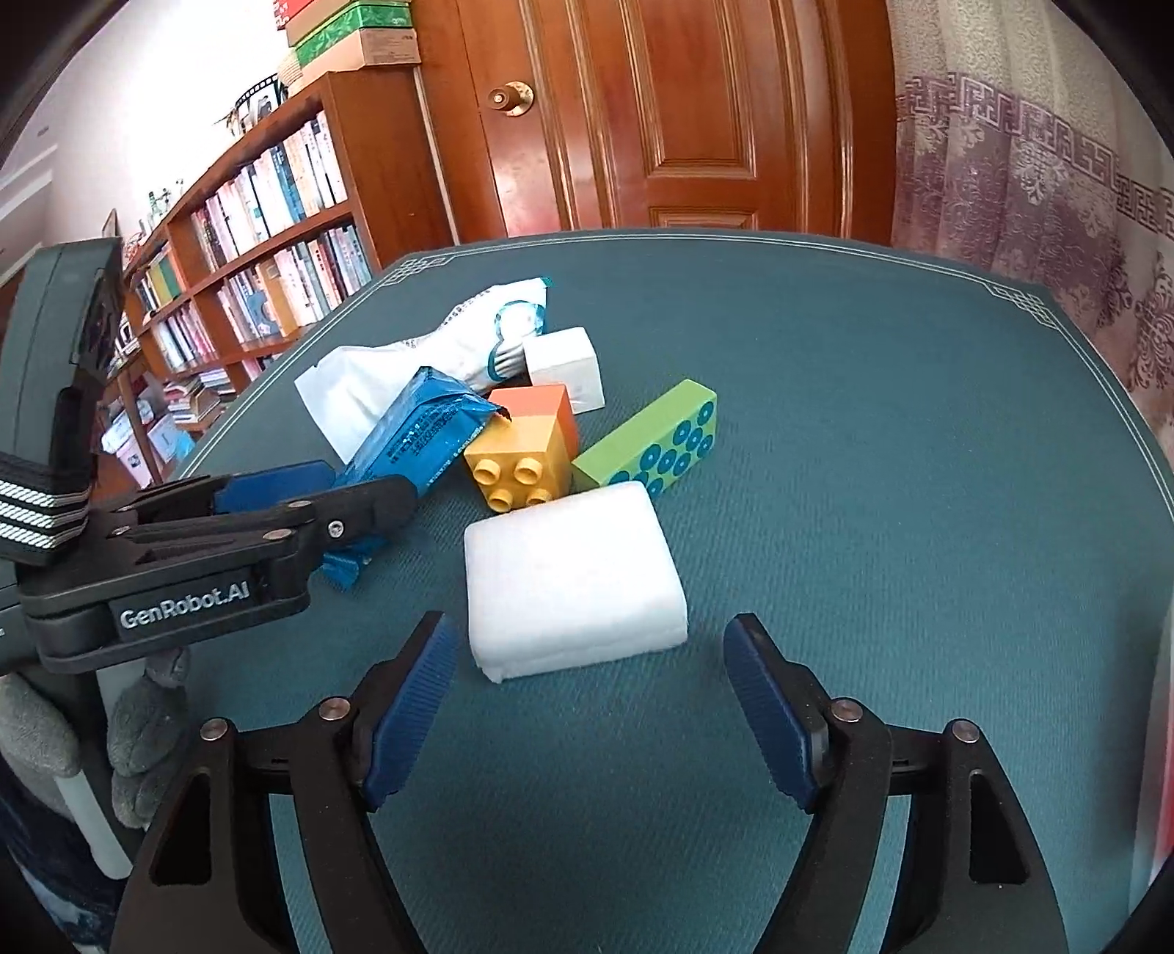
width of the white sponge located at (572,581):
6 centimetres
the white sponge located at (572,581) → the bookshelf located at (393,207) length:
83 centimetres
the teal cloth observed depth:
15 centimetres
